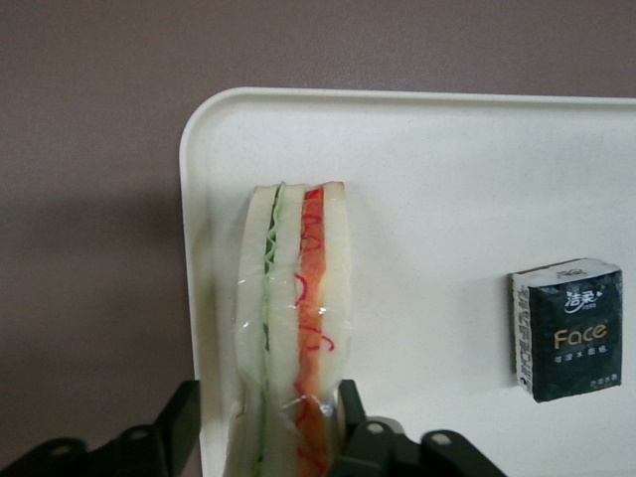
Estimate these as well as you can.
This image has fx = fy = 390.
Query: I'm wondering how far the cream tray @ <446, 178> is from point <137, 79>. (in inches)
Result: 6.7 inches
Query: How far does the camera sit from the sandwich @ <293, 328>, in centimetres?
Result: 14.9 centimetres
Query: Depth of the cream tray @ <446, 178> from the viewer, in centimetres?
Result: 21.7 centimetres
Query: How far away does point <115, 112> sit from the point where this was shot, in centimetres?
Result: 19.2 centimetres
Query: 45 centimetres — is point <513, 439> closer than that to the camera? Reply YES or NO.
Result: YES
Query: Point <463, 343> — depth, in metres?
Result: 0.237 metres
